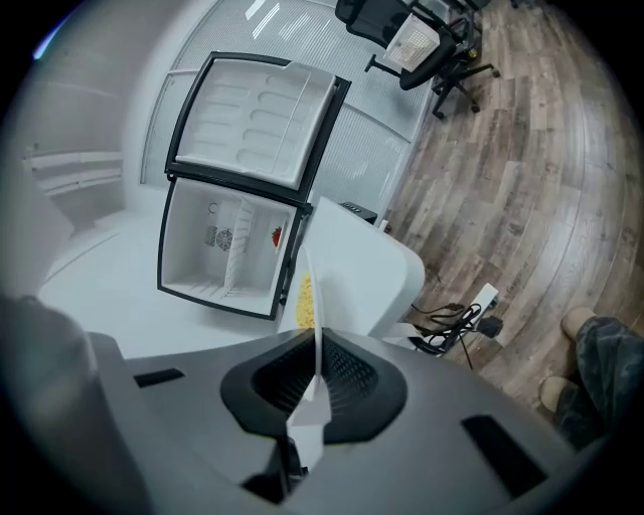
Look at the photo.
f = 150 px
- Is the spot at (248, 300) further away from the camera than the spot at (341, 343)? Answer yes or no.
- yes
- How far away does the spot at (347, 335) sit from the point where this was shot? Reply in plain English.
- 0.095 metres.
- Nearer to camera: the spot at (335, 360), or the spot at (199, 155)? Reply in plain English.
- Closer: the spot at (335, 360)
